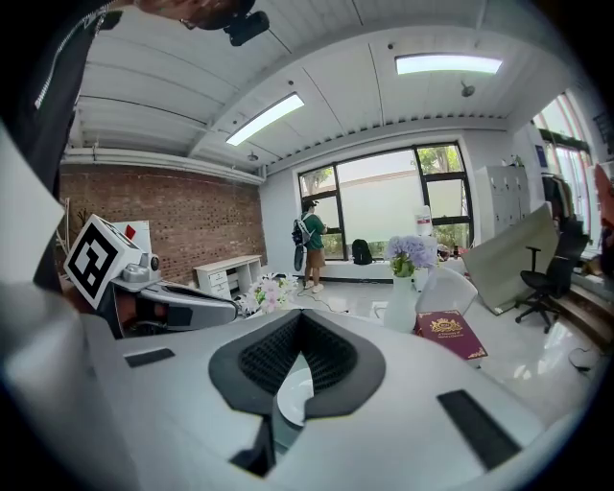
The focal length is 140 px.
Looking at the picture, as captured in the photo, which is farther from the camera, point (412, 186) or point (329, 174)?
point (329, 174)

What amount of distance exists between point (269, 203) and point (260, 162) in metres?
1.07

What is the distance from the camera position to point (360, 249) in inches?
103.35

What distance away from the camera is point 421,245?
0.969ft

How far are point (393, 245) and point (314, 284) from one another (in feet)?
8.48

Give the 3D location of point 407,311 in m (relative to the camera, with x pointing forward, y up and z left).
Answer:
(0.346, -0.204, -0.300)

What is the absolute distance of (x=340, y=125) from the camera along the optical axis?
210.6 centimetres

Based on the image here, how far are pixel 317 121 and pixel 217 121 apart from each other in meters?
1.53

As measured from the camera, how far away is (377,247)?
2777 mm

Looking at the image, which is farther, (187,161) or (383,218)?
(383,218)

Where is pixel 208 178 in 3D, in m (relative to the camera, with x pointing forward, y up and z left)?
(2.578, 1.310, 2.001)

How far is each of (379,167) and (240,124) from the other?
8.760ft

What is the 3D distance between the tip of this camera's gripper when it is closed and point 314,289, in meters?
2.71

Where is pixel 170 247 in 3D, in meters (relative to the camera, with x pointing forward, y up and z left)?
(1.935, -0.113, 2.268)

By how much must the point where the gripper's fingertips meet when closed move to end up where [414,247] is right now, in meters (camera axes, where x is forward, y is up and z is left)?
(0.187, 0.037, -0.269)

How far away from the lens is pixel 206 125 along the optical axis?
1567mm

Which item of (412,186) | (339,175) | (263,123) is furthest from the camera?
(339,175)

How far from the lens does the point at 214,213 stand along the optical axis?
2701mm

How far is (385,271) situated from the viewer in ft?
7.98

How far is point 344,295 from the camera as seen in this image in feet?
7.66

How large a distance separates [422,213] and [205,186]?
12.939ft

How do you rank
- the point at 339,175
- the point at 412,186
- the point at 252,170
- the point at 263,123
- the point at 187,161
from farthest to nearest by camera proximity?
the point at 252,170
the point at 339,175
the point at 412,186
the point at 187,161
the point at 263,123

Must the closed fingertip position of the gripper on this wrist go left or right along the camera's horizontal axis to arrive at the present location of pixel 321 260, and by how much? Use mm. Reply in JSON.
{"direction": "right", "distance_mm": 336}

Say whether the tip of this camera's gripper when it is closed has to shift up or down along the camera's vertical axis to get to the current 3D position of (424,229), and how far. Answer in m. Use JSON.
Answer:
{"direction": "up", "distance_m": 0.229}

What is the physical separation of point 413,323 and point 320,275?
2.83 meters

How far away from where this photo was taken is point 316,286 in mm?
2743
